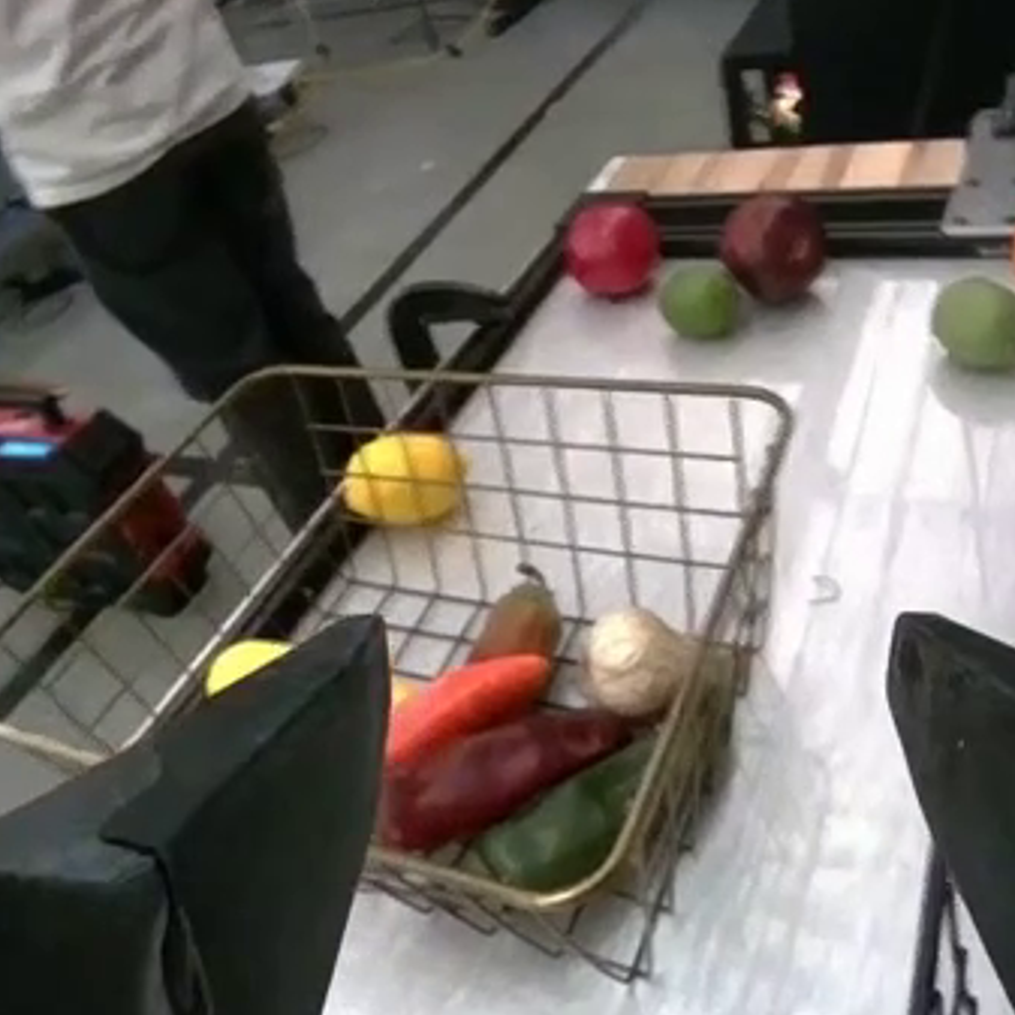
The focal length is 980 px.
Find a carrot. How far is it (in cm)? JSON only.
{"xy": [489, 691], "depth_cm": 39.2}
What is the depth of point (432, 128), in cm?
379.7
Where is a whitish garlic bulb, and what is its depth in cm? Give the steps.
Location: (643, 655)
Opposite edges: (607, 706), (658, 621)
Apparent size = √((658 − 607)² + (706 − 621)²) = 99 px
Actual size ≈ 4.2 cm
Depth = focal length × actual size / apparent size = 980 × 4.2 / 99 = 41.6 cm
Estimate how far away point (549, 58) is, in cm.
410.2
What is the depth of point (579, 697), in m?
0.45
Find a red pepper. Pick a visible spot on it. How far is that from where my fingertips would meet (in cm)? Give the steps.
Where the fingertips would meet: at (638, 664), depth ≈ 11.0 cm
Red pepper: at (456, 790), depth ≈ 35.2 cm
Forward = object depth − fingertip depth = 35.2 − 11.0 = 24.2 cm
Right of the fingertips ≈ -4.3 cm
Down from the fingertips ≈ 8.8 cm
Total distance = √(forward² + right² + down²) = √(24.2² + (-4.3)² + 8.8²) = 26.1 cm
